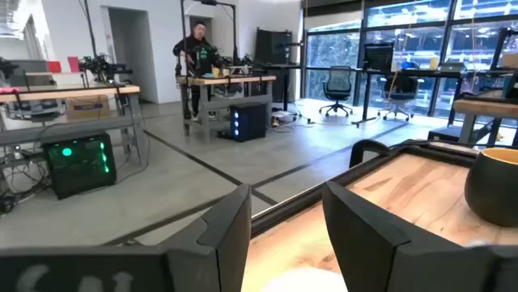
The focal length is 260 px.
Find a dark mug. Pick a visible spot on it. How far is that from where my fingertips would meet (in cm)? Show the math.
Where the fingertips would meet: pixel (286, 194), depth ≈ 11.0 cm
Dark mug: pixel (494, 186), depth ≈ 39.5 cm
Ahead = object depth − fingertip depth = 39.5 − 11.0 = 28.5 cm
Right of the fingertips ≈ 34.4 cm
Down from the fingertips ≈ 3.9 cm
Distance = √(ahead² + right² + down²) = √(28.5² + 34.4² + 3.9²) = 44.8 cm
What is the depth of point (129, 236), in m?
1.544
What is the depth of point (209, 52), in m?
3.071
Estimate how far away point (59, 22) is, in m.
3.474
